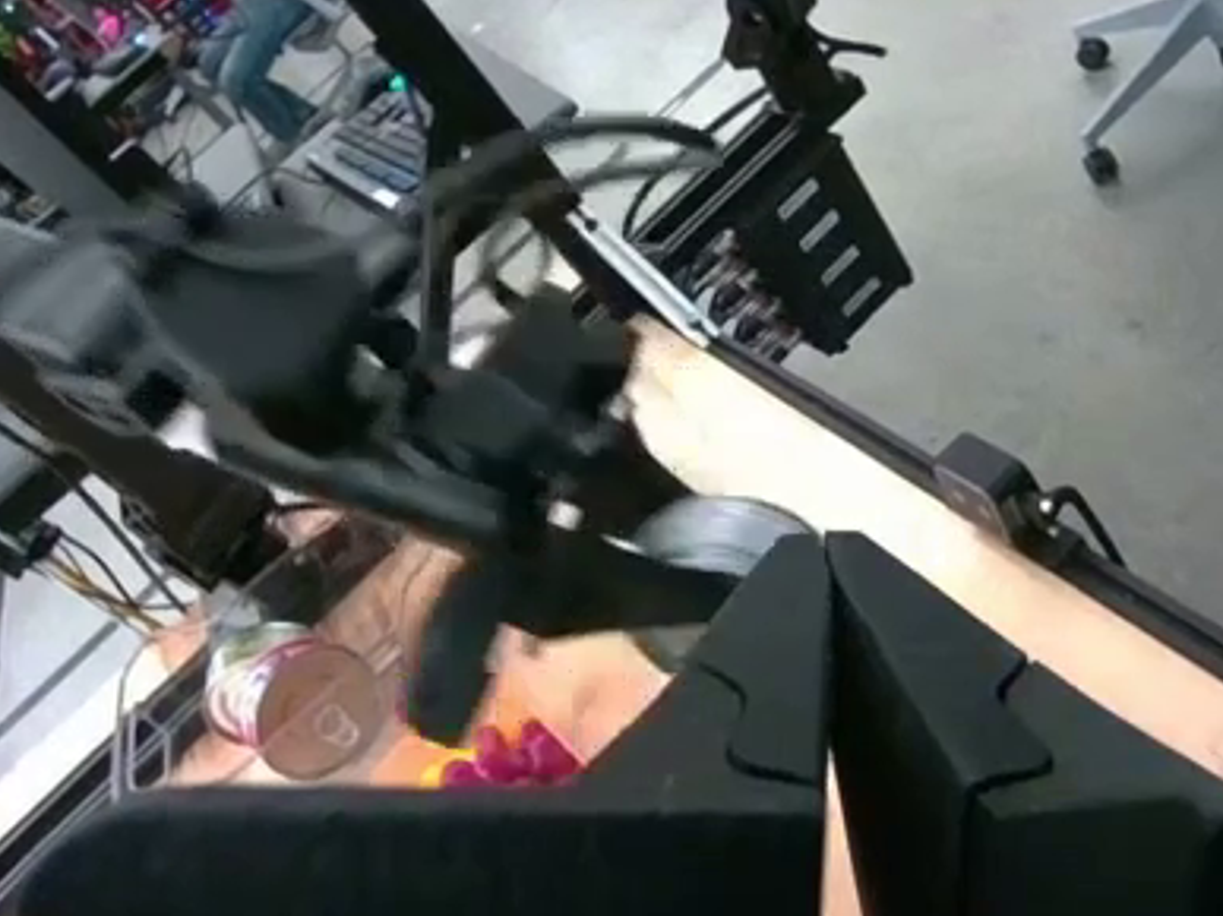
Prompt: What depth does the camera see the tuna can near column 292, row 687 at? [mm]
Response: Looking through the camera, the tuna can near column 292, row 687 is about 644 millimetres away.

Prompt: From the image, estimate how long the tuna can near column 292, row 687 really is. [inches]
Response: From one end to the other, the tuna can near column 292, row 687 is roughly 4.9 inches.

